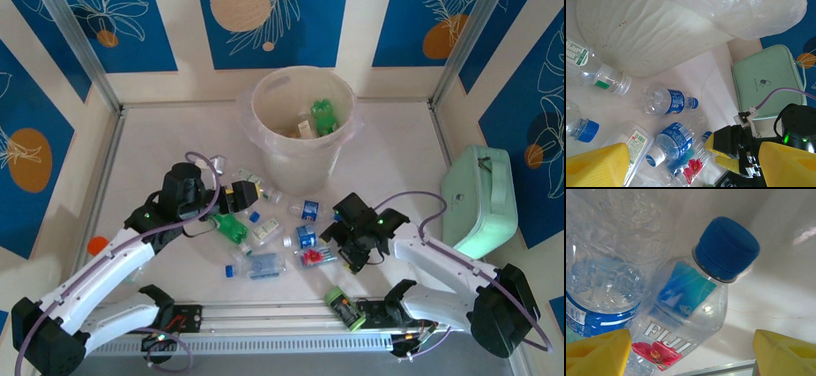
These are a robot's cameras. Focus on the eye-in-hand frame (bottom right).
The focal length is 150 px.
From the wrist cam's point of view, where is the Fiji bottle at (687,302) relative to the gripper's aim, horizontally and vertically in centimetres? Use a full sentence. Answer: The horizontal and vertical correction to target the Fiji bottle at (687,302) is 0.3 centimetres left and 2.4 centimetres up.
